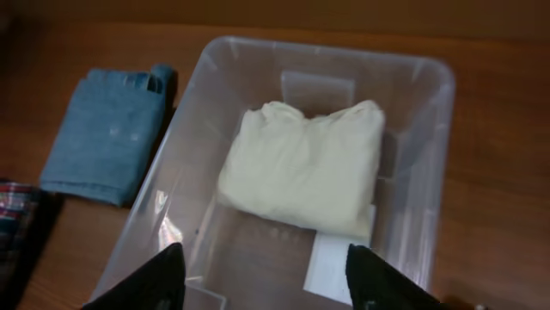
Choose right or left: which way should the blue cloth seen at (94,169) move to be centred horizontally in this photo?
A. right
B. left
A
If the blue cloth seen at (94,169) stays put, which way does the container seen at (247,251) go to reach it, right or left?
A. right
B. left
B
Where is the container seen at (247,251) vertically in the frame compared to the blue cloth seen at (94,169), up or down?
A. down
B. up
A
